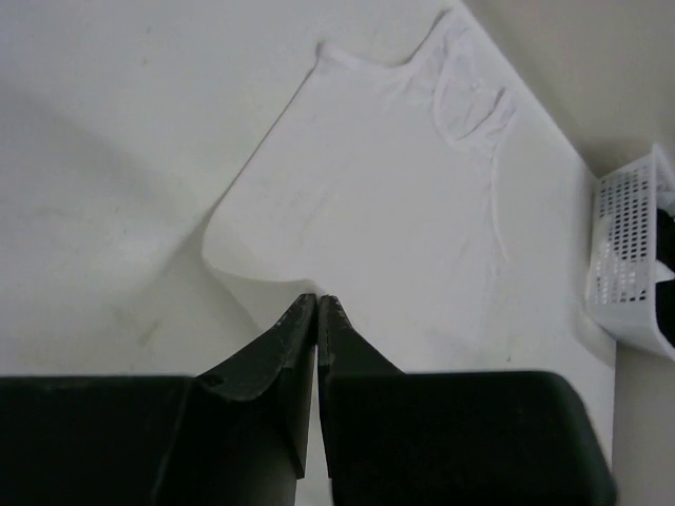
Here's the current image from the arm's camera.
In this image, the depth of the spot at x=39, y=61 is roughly 9.6 in.
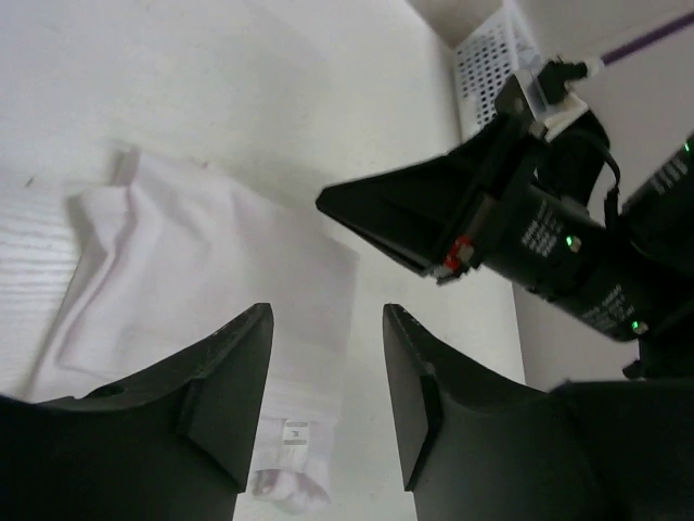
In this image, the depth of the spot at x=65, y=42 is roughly 8.7 in.
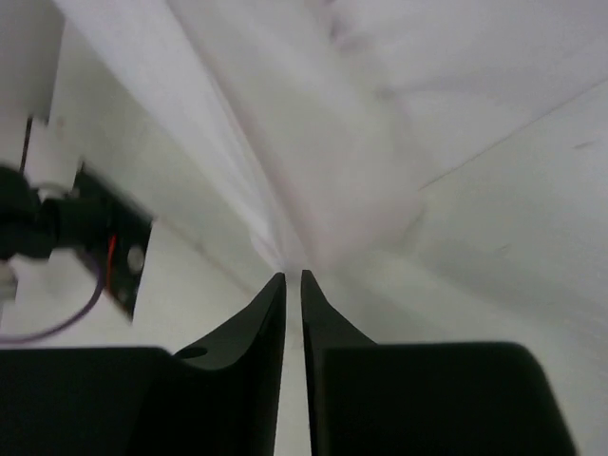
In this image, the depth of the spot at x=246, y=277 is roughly 12.3 in.
